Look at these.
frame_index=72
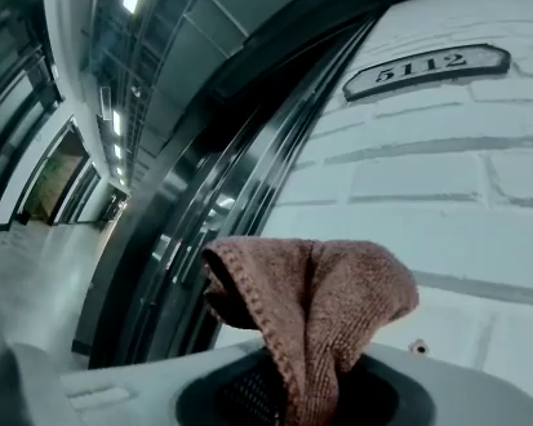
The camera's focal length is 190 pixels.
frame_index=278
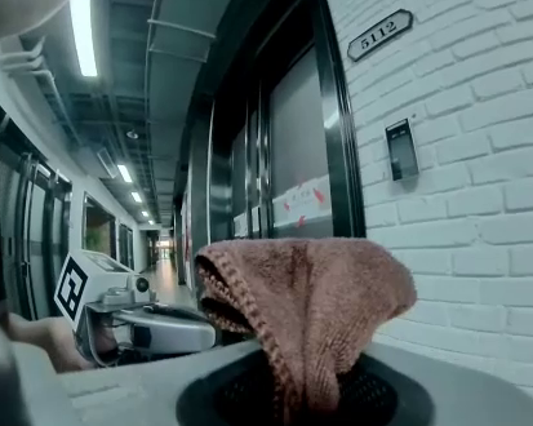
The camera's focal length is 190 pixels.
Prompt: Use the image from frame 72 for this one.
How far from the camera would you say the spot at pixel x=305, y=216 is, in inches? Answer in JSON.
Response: {"value_in": 8.3}

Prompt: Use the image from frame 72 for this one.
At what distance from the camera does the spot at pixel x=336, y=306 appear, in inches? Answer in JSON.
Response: {"value_in": 2.7}

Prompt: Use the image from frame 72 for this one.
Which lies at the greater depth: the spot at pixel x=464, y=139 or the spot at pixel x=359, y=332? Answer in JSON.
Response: {"value": "spot at pixel x=464, y=139"}

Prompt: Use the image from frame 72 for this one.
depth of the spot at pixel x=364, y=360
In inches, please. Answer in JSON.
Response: {"value_in": 2.5}

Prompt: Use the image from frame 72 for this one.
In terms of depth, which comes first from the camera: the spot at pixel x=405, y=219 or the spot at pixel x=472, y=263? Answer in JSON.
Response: {"value": "spot at pixel x=472, y=263"}

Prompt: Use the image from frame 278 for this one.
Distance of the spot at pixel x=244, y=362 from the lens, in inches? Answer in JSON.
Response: {"value_in": 2.7}

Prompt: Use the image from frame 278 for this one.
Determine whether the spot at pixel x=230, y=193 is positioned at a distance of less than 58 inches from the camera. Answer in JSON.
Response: {"value": false}

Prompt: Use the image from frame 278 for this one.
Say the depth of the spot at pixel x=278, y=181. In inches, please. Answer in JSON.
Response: {"value_in": 53.8}

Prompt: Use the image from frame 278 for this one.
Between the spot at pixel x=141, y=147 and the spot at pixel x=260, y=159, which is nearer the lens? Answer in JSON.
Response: {"value": "spot at pixel x=260, y=159"}

